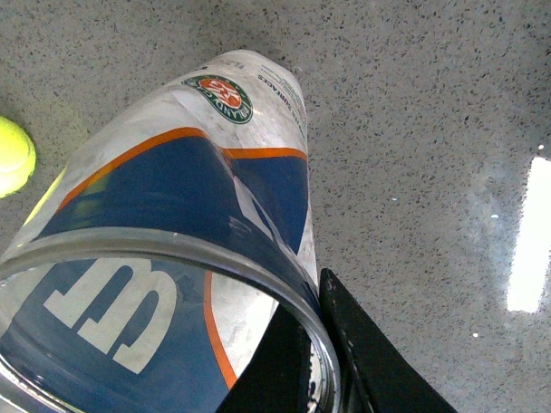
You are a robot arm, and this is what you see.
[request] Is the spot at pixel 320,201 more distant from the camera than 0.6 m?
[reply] nope
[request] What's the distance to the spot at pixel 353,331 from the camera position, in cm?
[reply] 7.3 cm
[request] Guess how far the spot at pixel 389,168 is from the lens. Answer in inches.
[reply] 10.3 in
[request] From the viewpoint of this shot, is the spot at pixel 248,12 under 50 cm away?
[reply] yep
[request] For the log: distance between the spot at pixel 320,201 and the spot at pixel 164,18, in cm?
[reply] 16.7 cm
